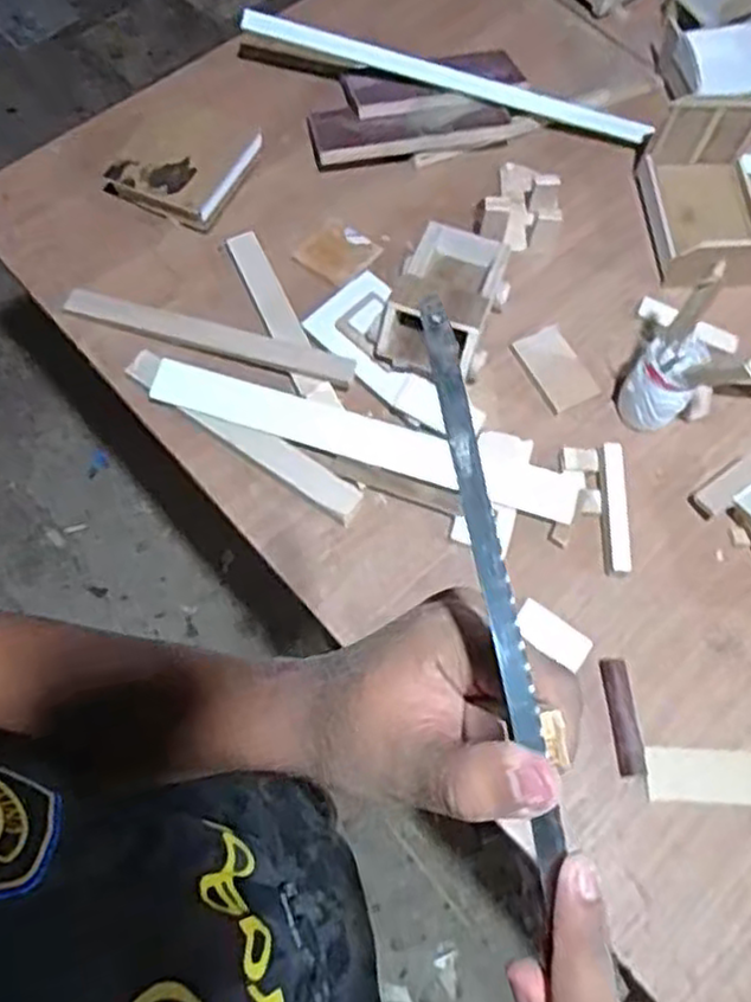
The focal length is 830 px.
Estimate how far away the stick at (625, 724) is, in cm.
73.0
